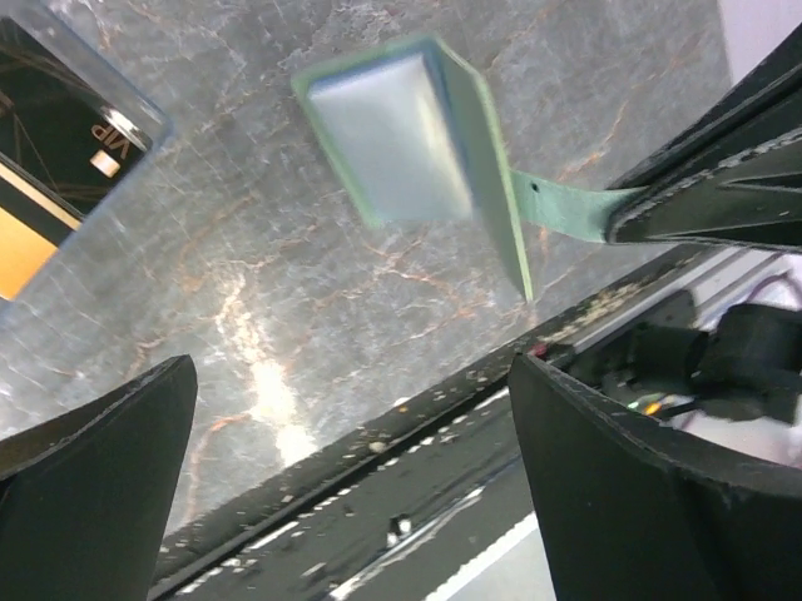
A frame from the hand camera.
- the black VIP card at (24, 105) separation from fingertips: 9 in.
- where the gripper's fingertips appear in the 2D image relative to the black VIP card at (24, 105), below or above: Below.
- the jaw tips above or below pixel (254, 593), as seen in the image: Above.
